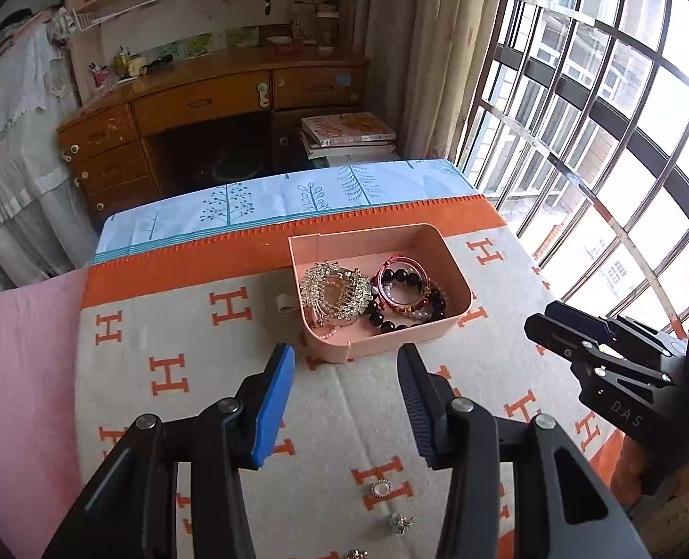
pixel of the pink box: [416, 243]
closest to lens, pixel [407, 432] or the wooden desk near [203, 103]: Pixel [407, 432]
